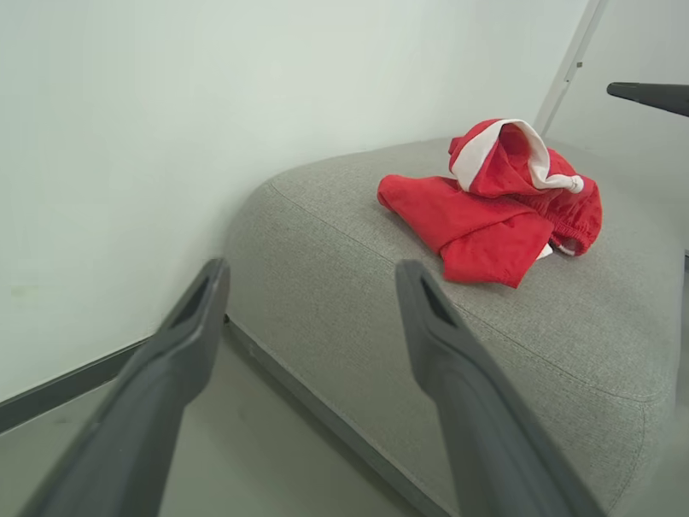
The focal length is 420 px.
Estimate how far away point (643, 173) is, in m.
1.414
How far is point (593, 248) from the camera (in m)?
0.528
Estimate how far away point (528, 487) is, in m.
0.069
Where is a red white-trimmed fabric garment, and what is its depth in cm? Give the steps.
Location: (514, 207)
Edges: (430, 246), (570, 166)
Apparent size = √((570 − 430)² + (246 − 166)²) = 161 px
True size ≈ 17.7 cm
Distance from the camera = focal length × true size / apparent size = 420 × 17.7 / 161 = 46.2 cm
